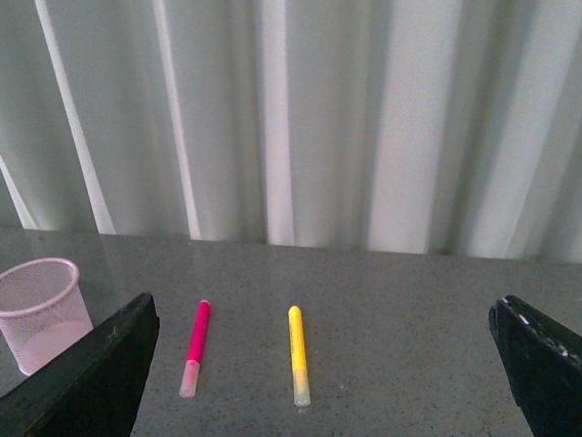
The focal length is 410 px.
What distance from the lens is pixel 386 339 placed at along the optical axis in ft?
1.59

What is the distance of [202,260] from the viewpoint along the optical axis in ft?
2.08

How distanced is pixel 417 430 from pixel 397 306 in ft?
0.58

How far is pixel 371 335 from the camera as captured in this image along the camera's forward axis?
0.49 meters

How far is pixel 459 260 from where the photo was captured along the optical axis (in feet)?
2.07

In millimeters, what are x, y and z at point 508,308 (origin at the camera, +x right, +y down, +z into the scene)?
(50, 20, 93)

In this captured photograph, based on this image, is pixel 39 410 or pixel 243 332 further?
pixel 243 332

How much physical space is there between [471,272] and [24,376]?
1.926 feet

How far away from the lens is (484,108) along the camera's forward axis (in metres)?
0.55

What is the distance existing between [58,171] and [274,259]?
398 mm

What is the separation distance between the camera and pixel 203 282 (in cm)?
58.5

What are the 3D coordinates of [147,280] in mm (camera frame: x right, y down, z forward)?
(-209, 90, 588)

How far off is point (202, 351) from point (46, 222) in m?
0.45

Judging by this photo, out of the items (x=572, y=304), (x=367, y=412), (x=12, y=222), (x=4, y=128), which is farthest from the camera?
(x=12, y=222)

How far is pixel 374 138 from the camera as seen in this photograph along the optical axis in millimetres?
585

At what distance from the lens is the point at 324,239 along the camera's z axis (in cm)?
67.7

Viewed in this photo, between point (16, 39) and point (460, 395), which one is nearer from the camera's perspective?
point (460, 395)

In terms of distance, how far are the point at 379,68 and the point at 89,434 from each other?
54.3 cm

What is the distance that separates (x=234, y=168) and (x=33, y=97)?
0.33 m

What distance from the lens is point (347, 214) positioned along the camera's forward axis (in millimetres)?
667

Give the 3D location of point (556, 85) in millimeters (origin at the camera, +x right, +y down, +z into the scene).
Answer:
(320, -160, 489)

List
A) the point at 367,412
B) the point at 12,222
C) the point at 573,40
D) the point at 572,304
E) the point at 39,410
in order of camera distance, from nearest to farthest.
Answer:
1. the point at 39,410
2. the point at 367,412
3. the point at 573,40
4. the point at 572,304
5. the point at 12,222

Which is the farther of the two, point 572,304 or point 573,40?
point 572,304
